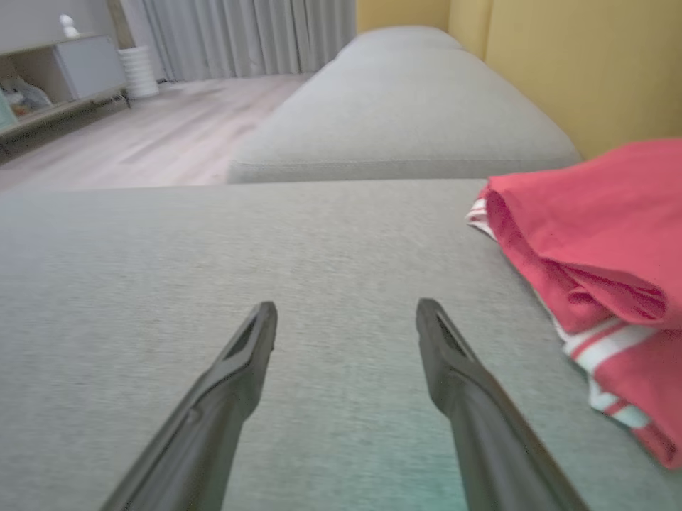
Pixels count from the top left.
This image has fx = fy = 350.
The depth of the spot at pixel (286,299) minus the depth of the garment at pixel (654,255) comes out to 2.0 in.
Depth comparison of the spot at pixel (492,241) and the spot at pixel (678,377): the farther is the spot at pixel (492,241).
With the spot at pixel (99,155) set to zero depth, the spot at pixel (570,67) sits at -46.0 in.
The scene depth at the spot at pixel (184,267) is 9.0 in.
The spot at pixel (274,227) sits 10.5 in from the camera.
